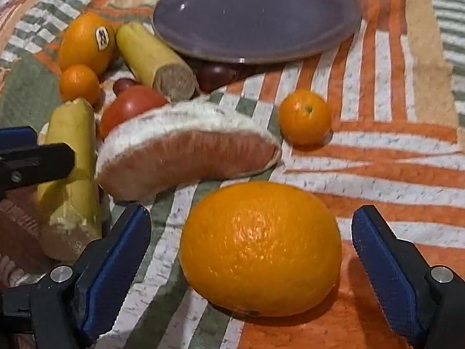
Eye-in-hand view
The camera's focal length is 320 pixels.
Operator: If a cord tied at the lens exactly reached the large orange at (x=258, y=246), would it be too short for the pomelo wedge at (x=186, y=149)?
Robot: Yes.
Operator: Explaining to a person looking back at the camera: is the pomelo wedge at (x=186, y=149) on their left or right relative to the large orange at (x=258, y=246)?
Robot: Right.
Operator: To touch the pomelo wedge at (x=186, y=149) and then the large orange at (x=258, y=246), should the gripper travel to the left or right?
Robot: Right.
